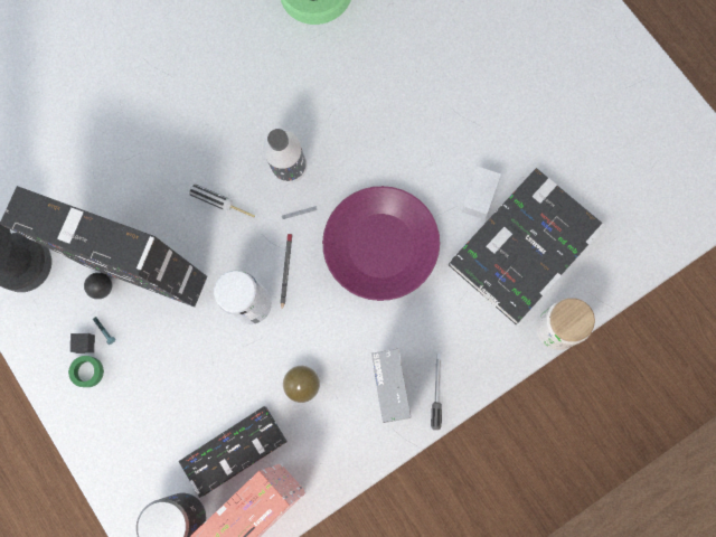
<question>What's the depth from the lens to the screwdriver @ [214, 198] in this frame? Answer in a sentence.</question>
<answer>I'd estimate 1.30 meters.</answer>
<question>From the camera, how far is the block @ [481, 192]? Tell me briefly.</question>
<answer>Roughly 1.26 meters.</answer>
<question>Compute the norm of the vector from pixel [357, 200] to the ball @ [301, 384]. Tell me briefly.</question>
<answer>Just about 0.30 meters.</answer>
